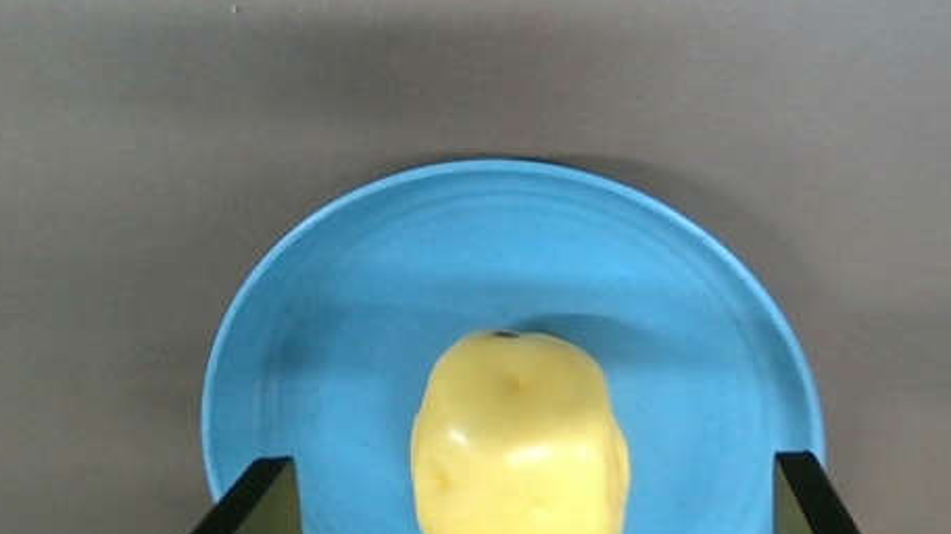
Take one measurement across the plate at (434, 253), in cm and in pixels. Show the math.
Physical span ≈ 19.7 cm
Opposite edges: (203, 419), (820, 419)
Span in pixels = 820 − 203 = 617 px
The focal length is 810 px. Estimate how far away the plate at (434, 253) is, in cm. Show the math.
Depth = focal length × physical span ÷ span in pixels = 810 × 19.7 ÷ 617 = 25.9 cm
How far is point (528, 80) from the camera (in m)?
0.250
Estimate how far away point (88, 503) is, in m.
0.298
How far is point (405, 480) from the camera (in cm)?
27.9
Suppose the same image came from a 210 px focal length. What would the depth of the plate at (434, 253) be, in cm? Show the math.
Depth = focal length × physical span ÷ span in pixels = 210 × 19.7 ÷ 617 = 6.7 cm
